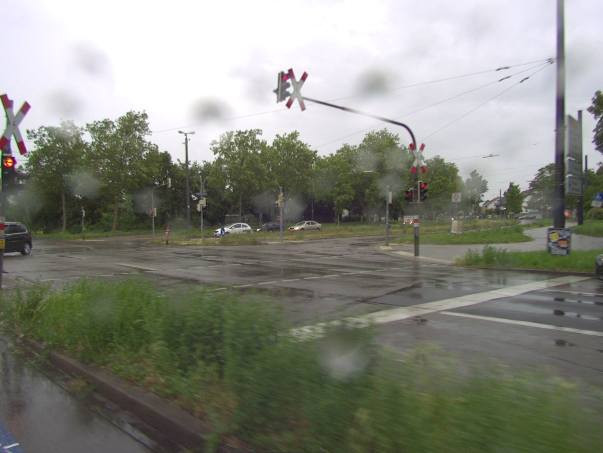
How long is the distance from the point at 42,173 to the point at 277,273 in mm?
45615

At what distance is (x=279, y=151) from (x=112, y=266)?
4284cm

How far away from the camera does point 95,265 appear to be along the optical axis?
12.8m

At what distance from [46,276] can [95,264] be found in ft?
10.6

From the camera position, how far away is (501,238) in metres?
23.7

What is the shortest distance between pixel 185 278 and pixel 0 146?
5.19 m

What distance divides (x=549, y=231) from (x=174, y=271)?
12839 mm

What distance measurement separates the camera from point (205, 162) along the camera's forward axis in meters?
59.4

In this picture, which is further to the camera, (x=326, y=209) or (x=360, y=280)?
(x=326, y=209)

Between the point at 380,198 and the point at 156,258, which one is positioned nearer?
the point at 156,258

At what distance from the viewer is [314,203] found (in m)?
70.9

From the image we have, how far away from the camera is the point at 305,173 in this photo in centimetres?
5238

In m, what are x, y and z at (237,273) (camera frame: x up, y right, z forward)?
(-1.35, -1.91, 11.12)

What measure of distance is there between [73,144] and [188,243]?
113ft

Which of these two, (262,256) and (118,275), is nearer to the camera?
(118,275)

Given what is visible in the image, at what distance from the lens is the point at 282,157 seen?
53.7 meters

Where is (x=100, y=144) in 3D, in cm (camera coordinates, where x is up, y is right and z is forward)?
(919, -2331, 4224)

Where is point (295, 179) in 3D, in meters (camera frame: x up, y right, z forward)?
(6.38, -0.86, 52.00)

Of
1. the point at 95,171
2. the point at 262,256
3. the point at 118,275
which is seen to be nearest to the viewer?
the point at 118,275

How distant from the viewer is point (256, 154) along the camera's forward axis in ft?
158

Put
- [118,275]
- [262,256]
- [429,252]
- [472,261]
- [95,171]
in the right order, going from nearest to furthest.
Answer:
[118,275] → [472,261] → [262,256] → [429,252] → [95,171]

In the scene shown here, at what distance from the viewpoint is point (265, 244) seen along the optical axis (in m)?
24.0

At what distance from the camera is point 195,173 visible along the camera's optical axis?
54344mm
